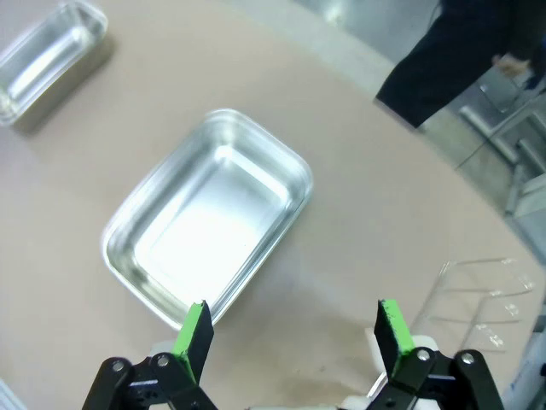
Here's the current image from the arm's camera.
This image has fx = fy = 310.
<question>please estimate depth for the point at (26, 230)
(Unit: centimetres)</question>
<answer>29.1</answer>
<question>How far is the point at (47, 183) from where the picture was taken (centimetres)?</question>
<answer>30.6</answer>
<question>Need depth of the point at (81, 52) from the camera. (Unit: centimetres)</question>
<answer>29.4</answer>
<question>Is the camera more than 16 cm away from the point at (53, 64)?</question>
<answer>yes</answer>
<question>How far away from the viewer does the point at (312, 164) sit (centimetres)?</question>
<answer>34.7</answer>
<question>Along the viewing direction, how far away is the point at (248, 208) (centimetres)?</question>
<answer>32.7</answer>
